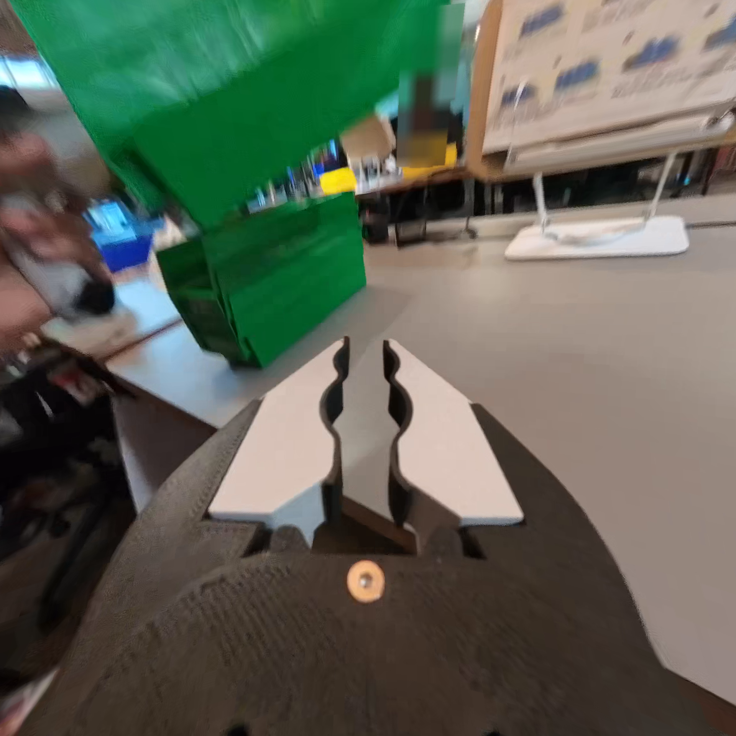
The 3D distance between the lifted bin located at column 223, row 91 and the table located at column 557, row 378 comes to 12 in.
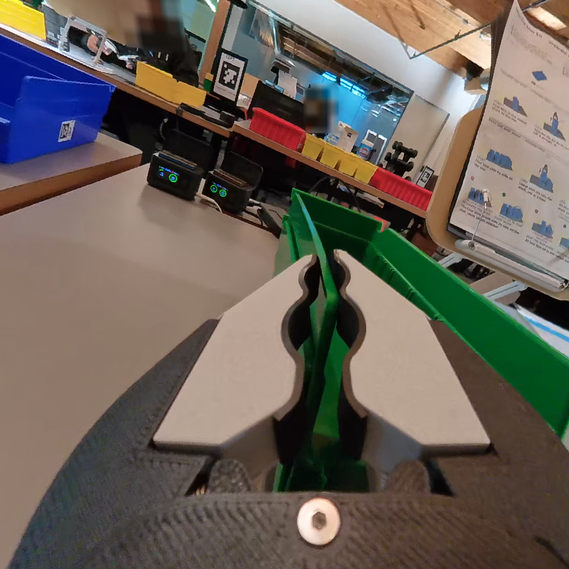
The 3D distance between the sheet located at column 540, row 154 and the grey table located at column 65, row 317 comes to 27 in.
